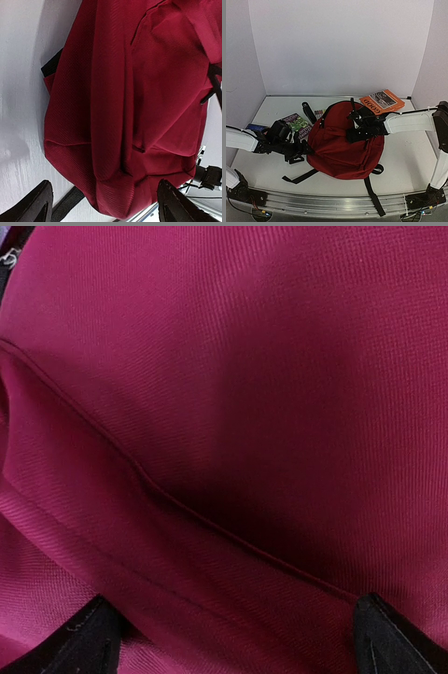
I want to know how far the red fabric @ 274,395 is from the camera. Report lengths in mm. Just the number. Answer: 91
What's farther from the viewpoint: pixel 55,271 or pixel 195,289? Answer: pixel 55,271
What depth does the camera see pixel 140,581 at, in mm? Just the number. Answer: 87
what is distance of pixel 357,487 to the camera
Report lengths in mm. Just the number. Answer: 88
